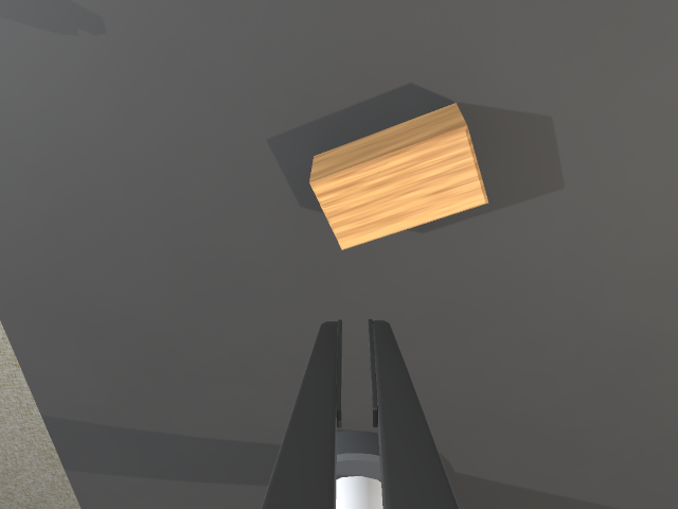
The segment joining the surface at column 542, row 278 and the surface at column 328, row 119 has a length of 139 millimeters.
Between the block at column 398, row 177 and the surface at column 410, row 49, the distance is 51 millimeters.
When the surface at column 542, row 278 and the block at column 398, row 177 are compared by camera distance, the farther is the surface at column 542, row 278.
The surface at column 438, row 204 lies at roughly 210 millimeters from the camera.
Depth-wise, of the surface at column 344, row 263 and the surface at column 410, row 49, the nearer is the surface at column 410, row 49.
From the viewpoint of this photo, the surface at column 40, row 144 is 231 millimeters away.
